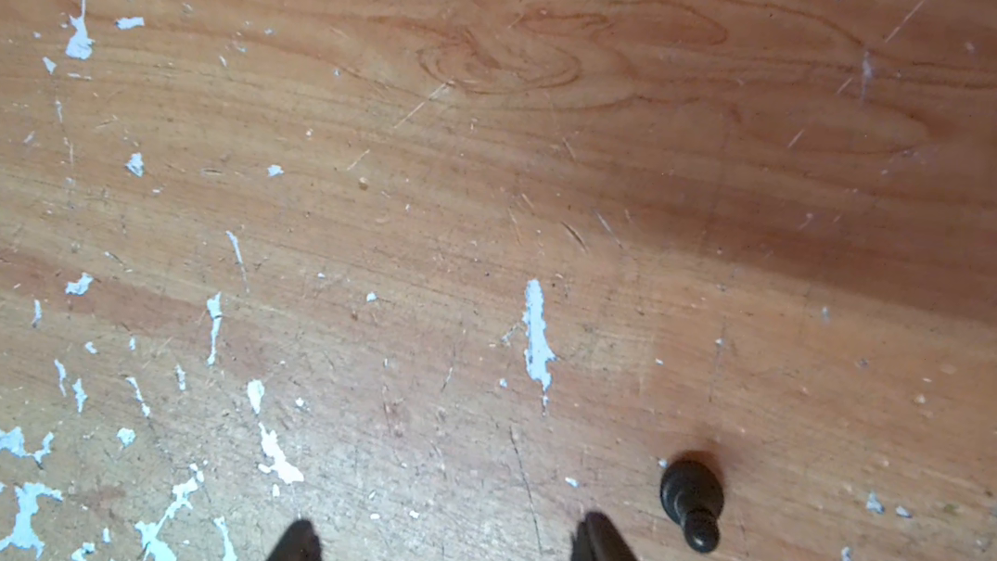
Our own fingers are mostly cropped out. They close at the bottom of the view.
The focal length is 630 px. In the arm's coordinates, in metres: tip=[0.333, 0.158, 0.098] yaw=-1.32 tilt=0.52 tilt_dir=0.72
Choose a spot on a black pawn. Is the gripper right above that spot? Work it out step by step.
Black pawn: at (689, 481)
Spot straight below the gripper: (527, 386)
Gap right in the image ≈ 0.043 m
Gap up in the image ≈ -0.018 m
Image right, in the arm's axes = (cos(yaw), sin(yaw)) = (cos(-1.32), sin(-1.32)) = (0.248, -0.969)
Image up, in the arm's axes = (-sin(yaw), cos(yaw)) = (0.969, 0.248)
Move = gap right * image right + gap up * image up = 0.043 * (0.248, -0.969) + (-0.018) * (0.969, 0.248) = (-0.007, -0.046) m
Goal = tip + move = (0.333, 0.158) + (-0.007, -0.046) = (0.326, 0.112) m
Length of the move = sqrt((-0.007)^2 + (-0.046)^2) = 0.047 m
Lined up (within 0.02 m)? 0.047 >= 0.02, so no
